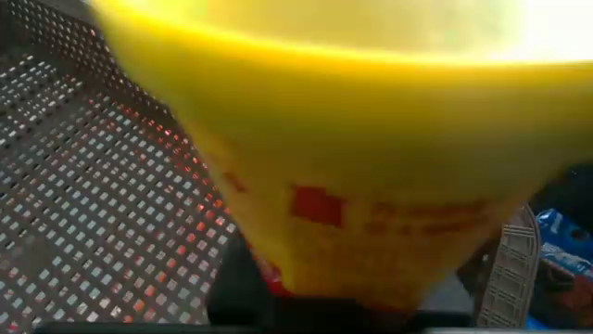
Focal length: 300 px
the spot at pixel [51, 284] camera depth:
21.9 cm
greater camera distance (the spot at pixel [84, 141], the spot at pixel [103, 241]):
the spot at pixel [84, 141]
the spot at pixel [51, 284]–the spot at pixel [84, 141] distance:
12.8 cm
Euclidean the spot at pixel [103, 241]–the spot at pixel [139, 232]:
2.9 cm
line length the spot at pixel [162, 208] to the spot at pixel [107, 288]:
6.7 cm
viewer distance to the spot at pixel [139, 232]:
23.5 cm
lens-to-spot at pixel [162, 208] distance:
24.3 cm
lens-to-spot at pixel [107, 288] distance:
21.5 cm
